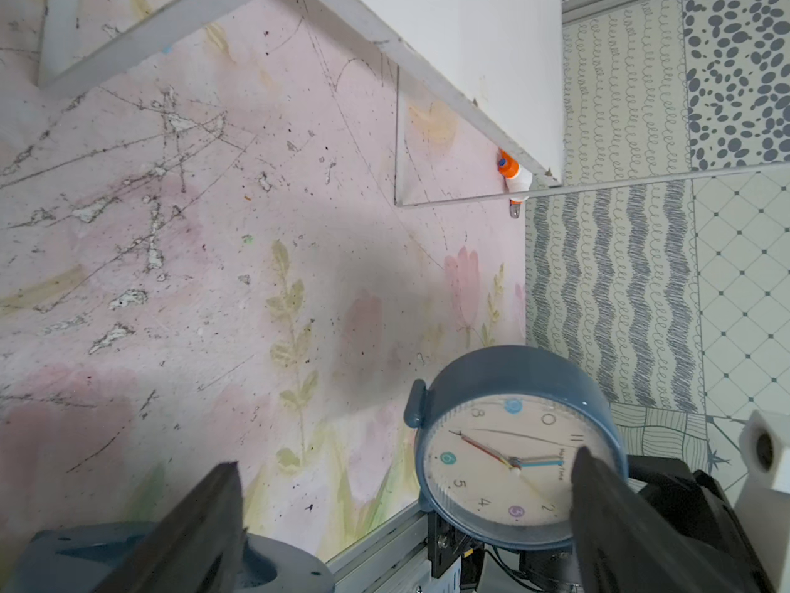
The blue clock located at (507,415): nearer than 7cm to the end effector's fingertips? Answer in JSON.
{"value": false}
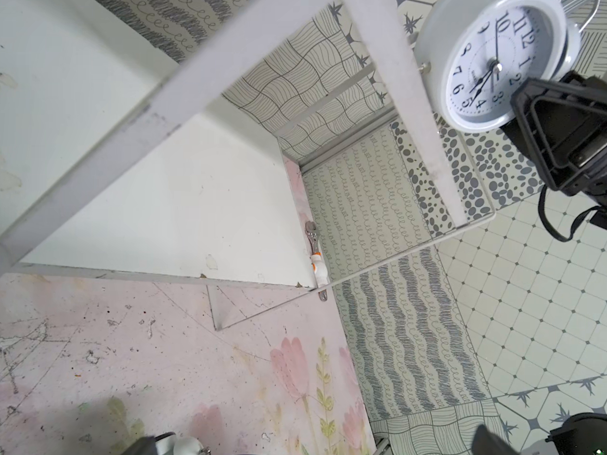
The white clock: nearer than 46cm to the end effector's fingertips? Answer in JSON.
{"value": true}
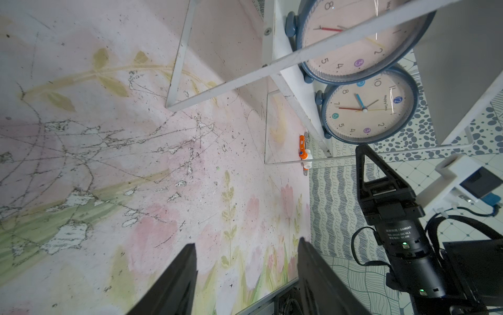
The clock located at (348,64): nearer than 10cm to the end effector's fingertips? Answer in JSON.
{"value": false}
